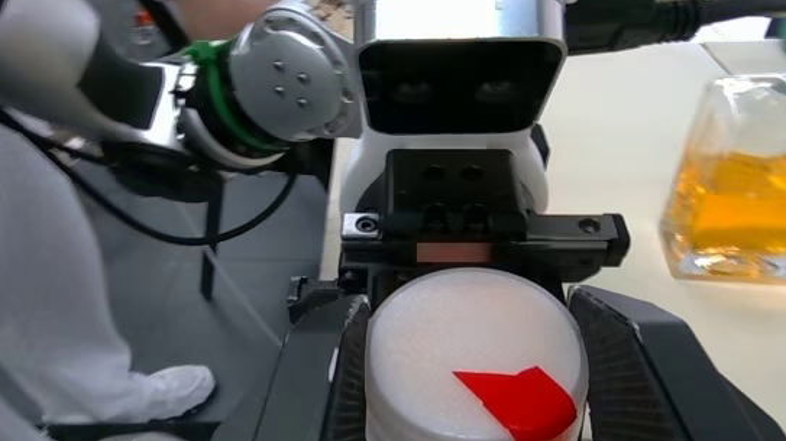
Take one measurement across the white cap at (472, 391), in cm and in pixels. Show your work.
Actual span ≈ 3.4 cm
Opposite edges: (366, 391), (585, 391)
Span in pixels = 585 - 366 = 219 px
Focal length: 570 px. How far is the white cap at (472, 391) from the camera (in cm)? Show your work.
Distance from the camera = focal length × actual span / span in pixels = 570 × 3.4 / 219 = 8.8 cm
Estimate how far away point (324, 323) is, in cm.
8.5
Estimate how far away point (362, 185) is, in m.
0.164
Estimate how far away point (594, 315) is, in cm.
9.2
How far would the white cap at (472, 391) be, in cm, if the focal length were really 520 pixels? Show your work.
Distance from the camera = focal length × actual span / span in pixels = 520 × 3.4 / 219 = 8.1 cm
